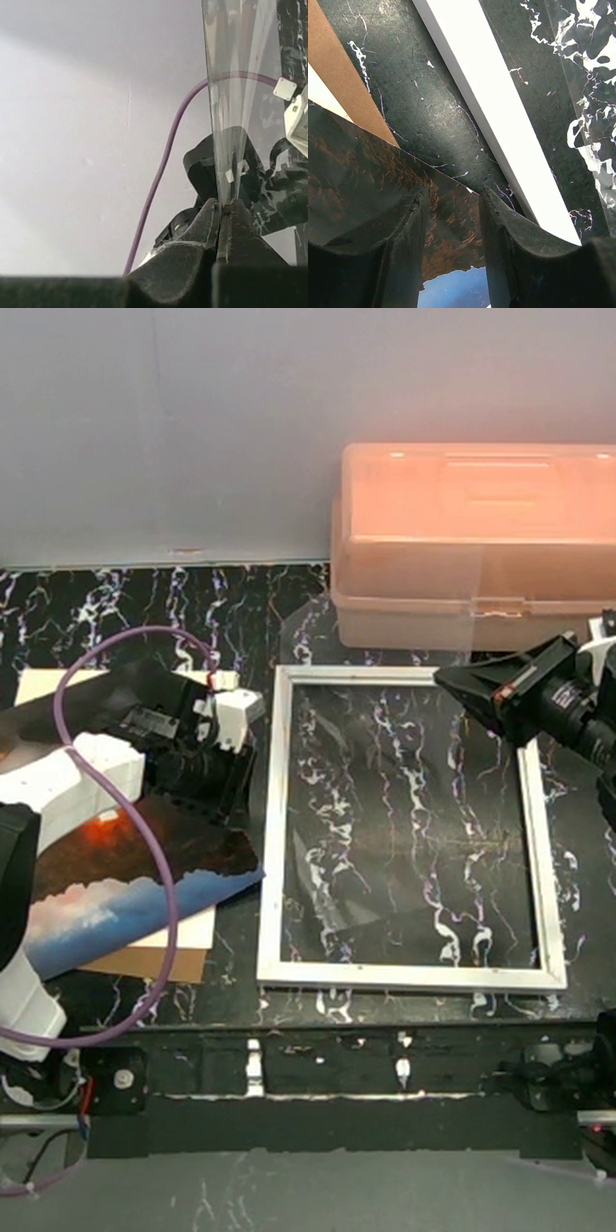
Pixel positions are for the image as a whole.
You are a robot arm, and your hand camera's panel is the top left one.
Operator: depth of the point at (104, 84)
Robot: roughly 86.8 cm
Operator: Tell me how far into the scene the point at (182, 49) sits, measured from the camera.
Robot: roughly 87.4 cm
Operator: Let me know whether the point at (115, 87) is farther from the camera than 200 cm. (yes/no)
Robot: no
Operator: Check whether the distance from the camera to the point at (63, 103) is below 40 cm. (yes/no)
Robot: no
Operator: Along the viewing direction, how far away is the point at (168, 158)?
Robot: roughly 86.0 cm
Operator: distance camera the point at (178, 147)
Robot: roughly 86.6 cm
